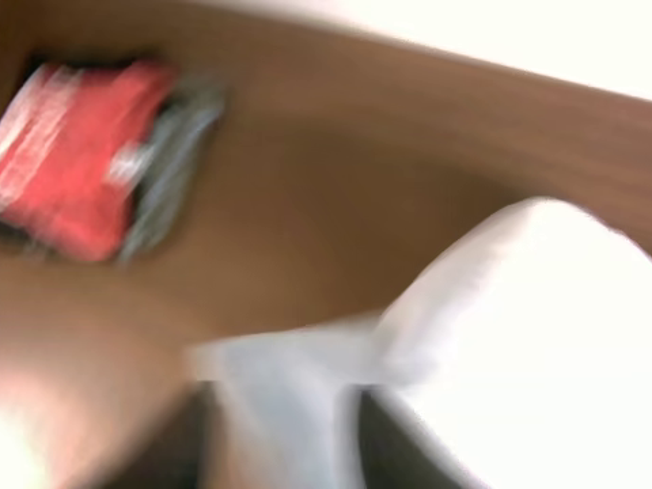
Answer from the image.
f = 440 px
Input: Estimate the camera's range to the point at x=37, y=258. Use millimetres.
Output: The point at x=37, y=258 sits about 530 mm away.
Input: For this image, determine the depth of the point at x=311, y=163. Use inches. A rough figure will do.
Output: Maybe 21 in.
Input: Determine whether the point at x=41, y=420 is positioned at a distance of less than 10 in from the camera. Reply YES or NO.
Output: NO
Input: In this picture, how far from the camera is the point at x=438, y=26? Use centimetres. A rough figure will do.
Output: Roughly 53 cm.
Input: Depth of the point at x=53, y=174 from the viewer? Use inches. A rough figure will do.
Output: It's 19 in away.
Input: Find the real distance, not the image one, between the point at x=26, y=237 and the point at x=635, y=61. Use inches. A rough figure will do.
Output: Straight line: 28 in.
